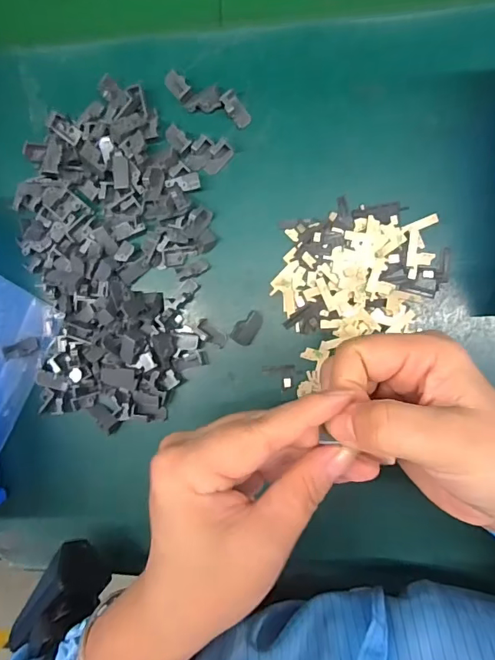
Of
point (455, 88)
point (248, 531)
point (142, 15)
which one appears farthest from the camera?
point (142, 15)

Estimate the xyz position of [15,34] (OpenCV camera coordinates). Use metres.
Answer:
(-0.164, -0.208, 0.329)

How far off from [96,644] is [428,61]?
367 millimetres

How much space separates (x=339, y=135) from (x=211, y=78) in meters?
0.091

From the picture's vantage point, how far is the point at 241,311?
0.302 metres

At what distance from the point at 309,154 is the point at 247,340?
0.125m

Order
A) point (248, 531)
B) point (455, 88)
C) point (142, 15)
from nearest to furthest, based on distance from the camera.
point (248, 531) < point (455, 88) < point (142, 15)

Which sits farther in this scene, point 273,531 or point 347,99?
point 347,99

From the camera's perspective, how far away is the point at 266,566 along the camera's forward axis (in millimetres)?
182

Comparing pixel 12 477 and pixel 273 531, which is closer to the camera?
pixel 273 531

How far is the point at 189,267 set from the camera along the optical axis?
30.2 centimetres

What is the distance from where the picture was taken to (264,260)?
301 mm

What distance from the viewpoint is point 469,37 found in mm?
283

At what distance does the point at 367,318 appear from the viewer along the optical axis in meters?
0.291

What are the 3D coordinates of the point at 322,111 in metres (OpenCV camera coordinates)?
(0.047, -0.138, 0.295)

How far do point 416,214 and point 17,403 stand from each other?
290mm

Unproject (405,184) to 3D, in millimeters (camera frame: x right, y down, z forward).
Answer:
(97, -90, 289)

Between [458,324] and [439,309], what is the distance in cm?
1.5

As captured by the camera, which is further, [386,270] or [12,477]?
[12,477]

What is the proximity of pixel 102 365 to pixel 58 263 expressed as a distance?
0.073 metres

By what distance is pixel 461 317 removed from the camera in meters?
0.288

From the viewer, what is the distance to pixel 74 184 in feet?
1.014

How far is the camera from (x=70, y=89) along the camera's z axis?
1.034 feet
